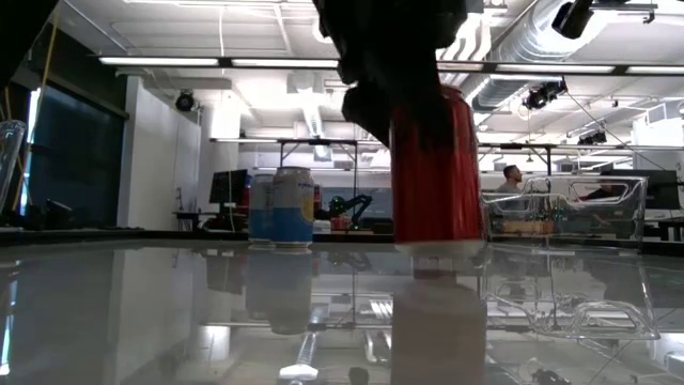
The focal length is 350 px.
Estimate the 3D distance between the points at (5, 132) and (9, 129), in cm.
0.4
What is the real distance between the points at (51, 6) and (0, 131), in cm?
14.8
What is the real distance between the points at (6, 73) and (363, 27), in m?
0.412
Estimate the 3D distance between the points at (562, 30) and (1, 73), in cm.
63.7
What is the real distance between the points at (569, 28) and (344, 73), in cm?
31.0
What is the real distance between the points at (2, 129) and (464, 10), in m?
0.492
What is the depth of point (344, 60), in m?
0.280
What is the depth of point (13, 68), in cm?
37.8
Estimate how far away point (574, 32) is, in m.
0.419
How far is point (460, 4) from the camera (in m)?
0.271
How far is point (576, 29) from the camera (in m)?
0.417
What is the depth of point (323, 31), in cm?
30.2
